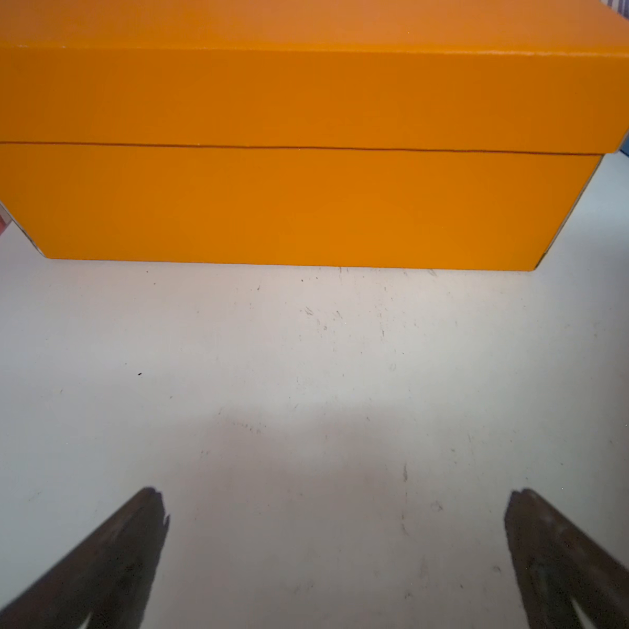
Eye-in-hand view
**How far in the gripper's pointing direction does the matte orange cardboard shoebox lie beyond the fingertips?**
124 mm

**what correction lines the end effector up with the matte orange cardboard shoebox? horizontal and vertical**
Left 34 mm / up 83 mm

